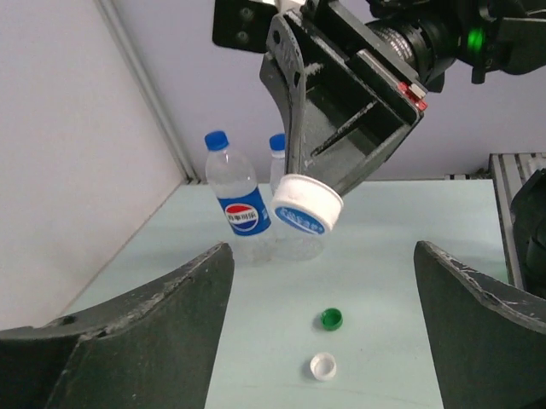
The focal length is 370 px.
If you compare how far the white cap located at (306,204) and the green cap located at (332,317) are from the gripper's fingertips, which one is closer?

The white cap.

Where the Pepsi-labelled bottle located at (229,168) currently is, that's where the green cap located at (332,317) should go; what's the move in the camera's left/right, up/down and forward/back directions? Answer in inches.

5.7 inches to the left, 8.1 inches up, 0.5 inches forward.

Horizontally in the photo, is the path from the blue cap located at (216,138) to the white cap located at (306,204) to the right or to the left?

Right.

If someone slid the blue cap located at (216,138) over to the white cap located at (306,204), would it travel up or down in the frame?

Down.

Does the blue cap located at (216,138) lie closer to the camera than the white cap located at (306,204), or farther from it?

Farther.

